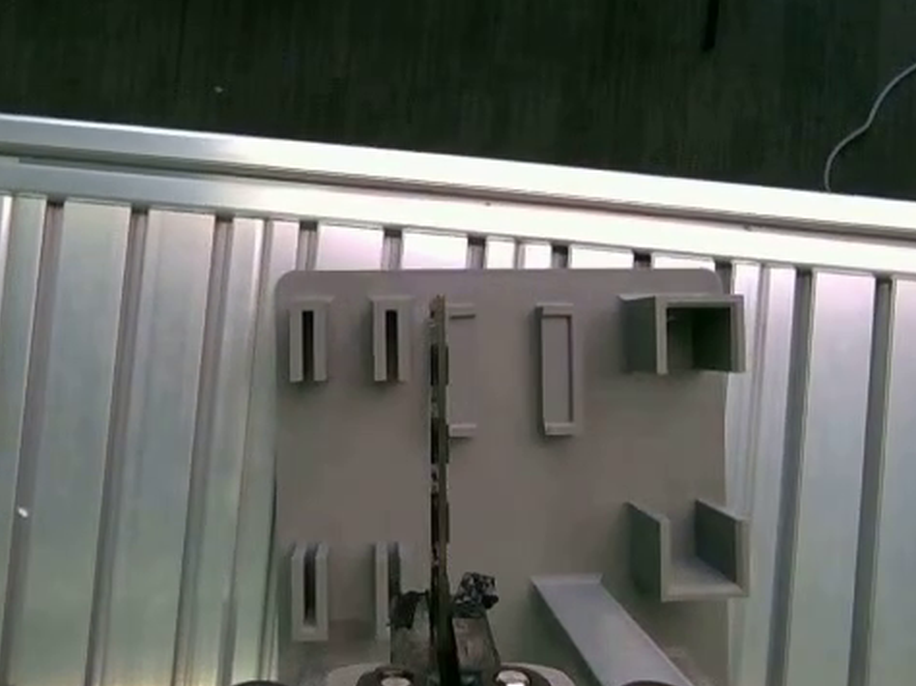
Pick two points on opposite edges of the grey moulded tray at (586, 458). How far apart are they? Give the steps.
Real span ~ 20.6 cm
Edges: (277, 482), (724, 479)
Apparent span = sqrt((724 - 277)**2 + (482 - 479)**2) = 447 px
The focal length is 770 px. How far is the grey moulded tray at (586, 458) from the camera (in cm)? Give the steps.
Depth = focal length * real span / apparent span = 770 * 20.6 / 447 = 35.5 cm
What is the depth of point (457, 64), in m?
1.191
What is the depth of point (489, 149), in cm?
118.8
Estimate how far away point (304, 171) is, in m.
0.359
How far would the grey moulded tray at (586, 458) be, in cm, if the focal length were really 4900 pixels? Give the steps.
Depth = focal length * real span / apparent span = 4900 * 20.6 / 447 = 225.8 cm
